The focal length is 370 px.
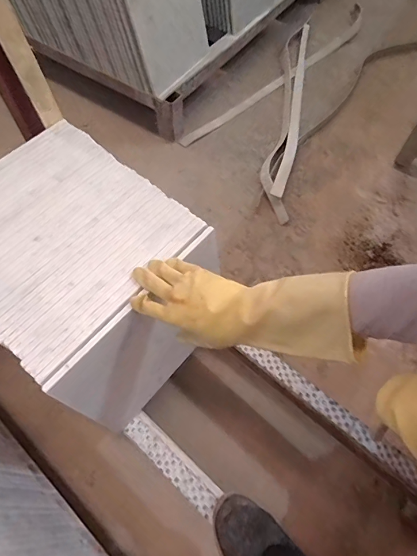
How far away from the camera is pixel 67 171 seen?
59.5cm

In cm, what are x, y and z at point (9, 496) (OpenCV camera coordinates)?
(-27.5, 29.8, 55.2)

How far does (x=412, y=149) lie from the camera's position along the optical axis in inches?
43.99

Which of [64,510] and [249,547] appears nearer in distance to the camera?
[249,547]

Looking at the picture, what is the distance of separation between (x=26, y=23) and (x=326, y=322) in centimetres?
135.9

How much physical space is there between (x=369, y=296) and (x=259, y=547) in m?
0.461

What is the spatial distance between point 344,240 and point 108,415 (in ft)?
2.621

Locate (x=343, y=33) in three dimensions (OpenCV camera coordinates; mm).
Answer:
(613, -1112, 1586)

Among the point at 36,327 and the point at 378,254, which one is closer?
the point at 36,327

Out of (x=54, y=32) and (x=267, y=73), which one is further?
(x=267, y=73)

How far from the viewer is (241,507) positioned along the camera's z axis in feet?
2.054

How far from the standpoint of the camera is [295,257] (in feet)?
3.503

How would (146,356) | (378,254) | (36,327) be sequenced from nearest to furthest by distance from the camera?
(36,327) → (146,356) → (378,254)

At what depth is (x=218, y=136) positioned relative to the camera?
4.019 ft

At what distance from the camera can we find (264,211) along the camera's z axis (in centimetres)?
111.8

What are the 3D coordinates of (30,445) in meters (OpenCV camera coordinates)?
(-0.384, 0.355, 0.850)

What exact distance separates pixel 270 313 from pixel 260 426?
56.6 centimetres

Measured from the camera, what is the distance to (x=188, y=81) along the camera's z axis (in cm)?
116.3

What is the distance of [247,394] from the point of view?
2.991 ft

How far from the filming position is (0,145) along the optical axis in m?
1.266

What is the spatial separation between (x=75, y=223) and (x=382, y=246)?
0.869 meters

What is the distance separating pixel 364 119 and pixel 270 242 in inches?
26.53

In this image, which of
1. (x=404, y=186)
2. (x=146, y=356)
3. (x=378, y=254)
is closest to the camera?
(x=146, y=356)
